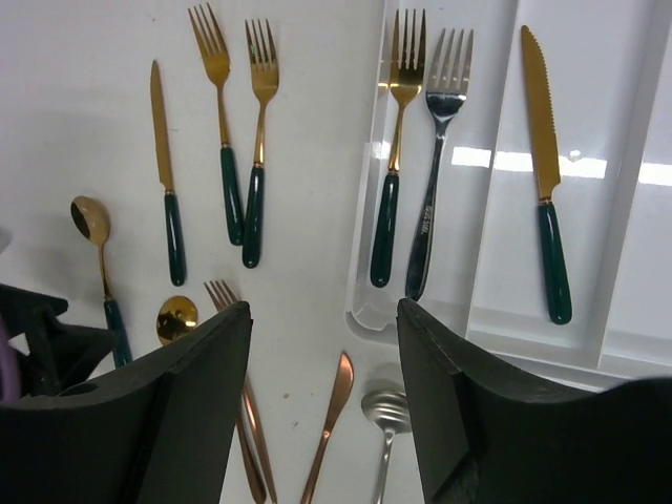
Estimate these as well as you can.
Input: When laying out callouts, which side of the silver fork at (436, 179), left or right, is nearer the gripper?
Output: left
Input: If the photo were cut along a vertical line running between the gold fork at (398, 158) and the gold knife at (546, 179), which piece would hold the gold knife at (546, 179), the left or right one?
Output: right
Input: Sweeping your eyes across from the right edge, would the gold knife at (546, 179) be seen after or before the midpoint?
Output: before
